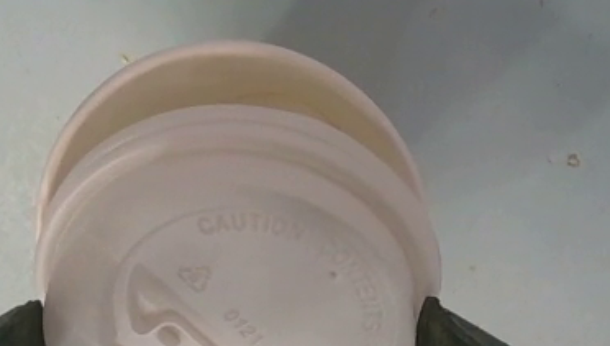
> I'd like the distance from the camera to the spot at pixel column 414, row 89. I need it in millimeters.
238
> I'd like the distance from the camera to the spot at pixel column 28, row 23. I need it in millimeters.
242
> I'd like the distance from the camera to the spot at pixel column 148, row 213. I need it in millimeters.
137
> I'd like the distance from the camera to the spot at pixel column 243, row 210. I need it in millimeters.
136
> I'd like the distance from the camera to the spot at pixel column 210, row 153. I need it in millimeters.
135
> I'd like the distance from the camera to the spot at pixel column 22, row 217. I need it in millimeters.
252
